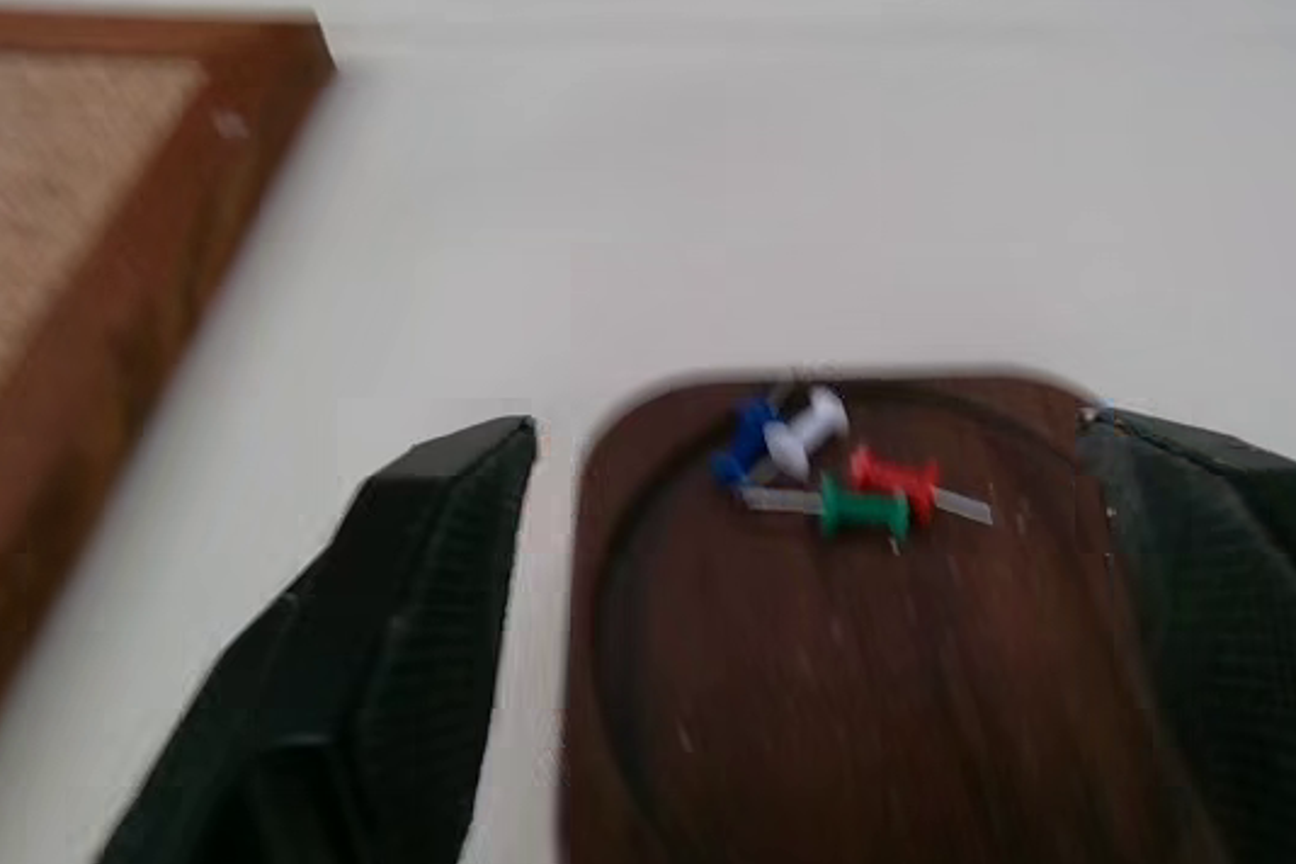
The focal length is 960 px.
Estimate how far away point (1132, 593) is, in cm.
9.2
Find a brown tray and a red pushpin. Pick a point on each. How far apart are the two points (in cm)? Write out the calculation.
Brown tray: pixel (120, 141), depth ≈ 19.6 cm
Red pushpin: pixel (874, 474), depth ≈ 15.4 cm
Gap in the image plane ≈ 16.2 cm
Depth gap = 19.6 - 15.4 = 4.2 cm
Straight-line distance = √(gap in the image plane² + depth gap²) = √(16.2² + 4.2²) = 16.7 cm
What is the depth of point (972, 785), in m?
0.127
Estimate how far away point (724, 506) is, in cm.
15.2
